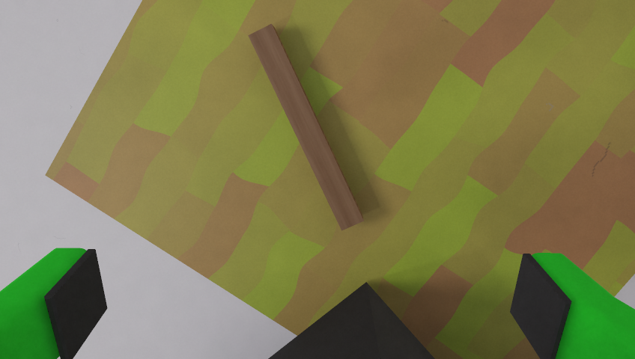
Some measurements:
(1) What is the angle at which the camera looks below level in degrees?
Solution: 79
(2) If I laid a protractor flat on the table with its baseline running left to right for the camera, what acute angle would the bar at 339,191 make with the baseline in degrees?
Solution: 65
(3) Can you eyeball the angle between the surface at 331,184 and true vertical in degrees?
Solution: 90
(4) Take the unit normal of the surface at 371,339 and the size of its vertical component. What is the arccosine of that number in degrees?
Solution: 90
